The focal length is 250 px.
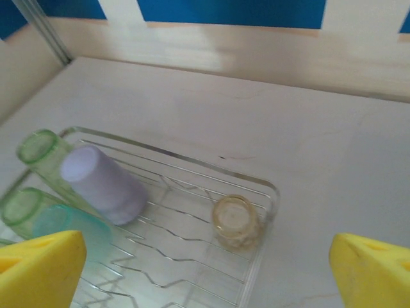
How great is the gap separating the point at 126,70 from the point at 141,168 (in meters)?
0.372

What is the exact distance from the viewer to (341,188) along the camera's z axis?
41.4 cm

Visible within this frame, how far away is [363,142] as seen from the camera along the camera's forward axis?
0.457m

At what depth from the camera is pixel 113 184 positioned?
365mm

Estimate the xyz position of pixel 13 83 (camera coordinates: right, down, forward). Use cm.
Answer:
(-58.2, -21.6, 76.0)

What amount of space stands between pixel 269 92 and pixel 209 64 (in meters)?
0.181

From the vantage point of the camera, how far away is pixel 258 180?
1.475 feet

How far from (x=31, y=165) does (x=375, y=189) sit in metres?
0.530

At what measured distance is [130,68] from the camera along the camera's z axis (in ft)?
2.441

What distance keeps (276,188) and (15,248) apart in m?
0.405

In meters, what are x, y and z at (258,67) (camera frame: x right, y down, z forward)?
(0.130, -0.206, 0.596)

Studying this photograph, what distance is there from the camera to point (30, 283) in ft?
0.220

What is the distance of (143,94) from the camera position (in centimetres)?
65.9

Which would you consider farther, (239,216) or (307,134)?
(307,134)

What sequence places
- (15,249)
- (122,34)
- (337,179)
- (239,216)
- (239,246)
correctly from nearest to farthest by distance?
(15,249) → (239,216) → (239,246) → (337,179) → (122,34)

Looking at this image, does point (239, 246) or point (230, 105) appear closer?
point (239, 246)

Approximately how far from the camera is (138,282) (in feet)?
1.266
